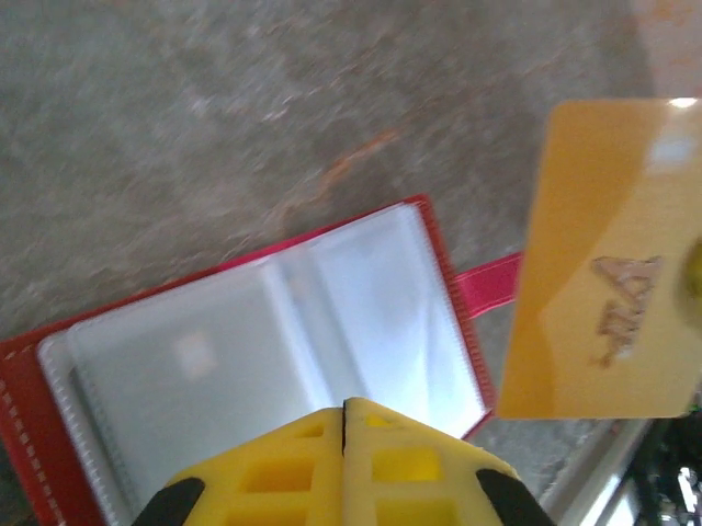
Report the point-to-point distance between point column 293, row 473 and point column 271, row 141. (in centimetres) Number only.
11.1
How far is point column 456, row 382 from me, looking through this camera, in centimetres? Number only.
17.7
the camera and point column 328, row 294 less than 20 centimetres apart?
Yep.
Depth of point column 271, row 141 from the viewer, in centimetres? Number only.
14.9
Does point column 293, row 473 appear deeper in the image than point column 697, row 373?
Nope.
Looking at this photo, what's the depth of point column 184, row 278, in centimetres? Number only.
12.2
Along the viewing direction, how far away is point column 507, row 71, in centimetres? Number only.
27.6
